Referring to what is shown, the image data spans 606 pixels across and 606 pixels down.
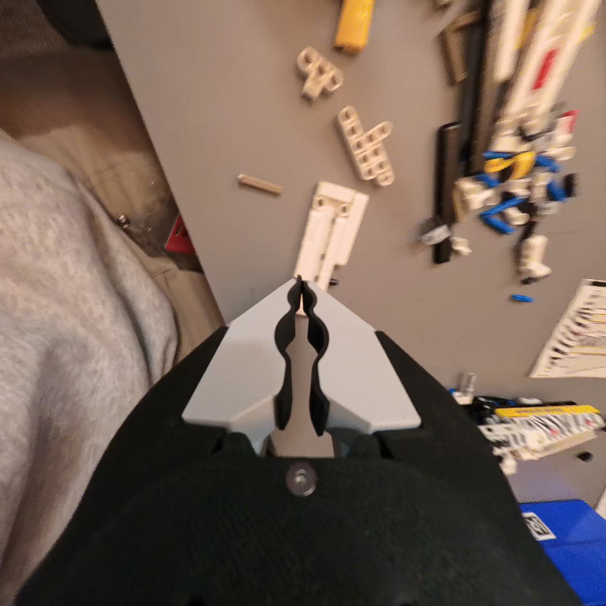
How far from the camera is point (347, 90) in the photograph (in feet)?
0.458

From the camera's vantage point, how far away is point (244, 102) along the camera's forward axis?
5.33 inches

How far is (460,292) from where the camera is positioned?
0.206 metres

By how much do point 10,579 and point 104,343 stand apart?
13.1cm

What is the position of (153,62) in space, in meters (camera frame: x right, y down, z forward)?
(-0.073, -0.117, 0.124)

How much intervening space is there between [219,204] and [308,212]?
5.5 centimetres

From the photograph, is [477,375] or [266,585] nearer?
[266,585]

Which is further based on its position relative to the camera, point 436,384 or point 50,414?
point 50,414

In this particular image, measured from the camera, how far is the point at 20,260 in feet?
0.456

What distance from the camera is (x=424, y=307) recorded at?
20.8cm

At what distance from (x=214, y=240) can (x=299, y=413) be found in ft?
0.556

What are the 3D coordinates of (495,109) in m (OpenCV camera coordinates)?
(0.116, -0.117, 0.154)

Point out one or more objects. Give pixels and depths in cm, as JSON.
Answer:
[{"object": "sticker sheet", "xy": [580, 331], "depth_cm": 24.4}, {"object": "tan axle", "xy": [258, 185], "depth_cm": 14.9}, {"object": "black beam", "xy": [446, 190], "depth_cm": 16.3}, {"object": "grey sleeve", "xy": [65, 262], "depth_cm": 14.9}]

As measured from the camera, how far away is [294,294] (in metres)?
0.121

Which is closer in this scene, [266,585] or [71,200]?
[266,585]

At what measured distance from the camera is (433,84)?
14.4 cm

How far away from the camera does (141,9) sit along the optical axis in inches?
4.57

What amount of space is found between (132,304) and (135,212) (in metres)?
0.082
